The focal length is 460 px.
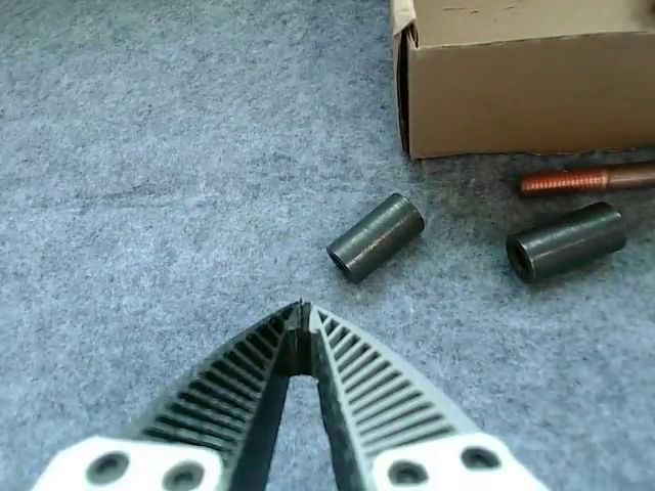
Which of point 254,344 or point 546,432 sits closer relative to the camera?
point 254,344

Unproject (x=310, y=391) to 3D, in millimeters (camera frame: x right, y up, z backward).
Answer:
(-6, -51, -160)

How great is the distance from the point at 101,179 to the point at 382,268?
0.14 metres

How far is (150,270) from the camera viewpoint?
190 millimetres

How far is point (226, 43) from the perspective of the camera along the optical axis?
240 millimetres

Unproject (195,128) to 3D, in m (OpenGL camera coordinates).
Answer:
(-0.062, 0.055, -0.219)

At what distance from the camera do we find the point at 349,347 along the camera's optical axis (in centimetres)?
10.9

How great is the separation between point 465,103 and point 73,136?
0.623 ft

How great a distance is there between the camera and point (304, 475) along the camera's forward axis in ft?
0.49

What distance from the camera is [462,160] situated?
0.613ft

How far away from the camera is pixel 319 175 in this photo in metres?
0.20

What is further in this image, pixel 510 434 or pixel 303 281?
pixel 303 281

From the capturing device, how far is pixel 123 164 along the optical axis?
0.22 metres

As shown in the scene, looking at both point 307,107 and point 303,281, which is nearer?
point 303,281

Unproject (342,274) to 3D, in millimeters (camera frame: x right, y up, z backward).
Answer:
(6, -11, -176)

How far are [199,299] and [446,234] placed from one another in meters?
0.10

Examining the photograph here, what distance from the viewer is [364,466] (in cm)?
7.4

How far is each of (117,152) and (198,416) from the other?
17.3cm

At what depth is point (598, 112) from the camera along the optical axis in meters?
0.15

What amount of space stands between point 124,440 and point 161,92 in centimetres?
19.8

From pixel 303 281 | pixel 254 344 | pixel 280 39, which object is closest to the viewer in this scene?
pixel 254 344

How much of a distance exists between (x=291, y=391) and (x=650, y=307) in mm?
123

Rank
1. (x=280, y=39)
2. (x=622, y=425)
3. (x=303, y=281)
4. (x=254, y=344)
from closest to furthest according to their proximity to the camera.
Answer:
1. (x=254, y=344)
2. (x=622, y=425)
3. (x=303, y=281)
4. (x=280, y=39)
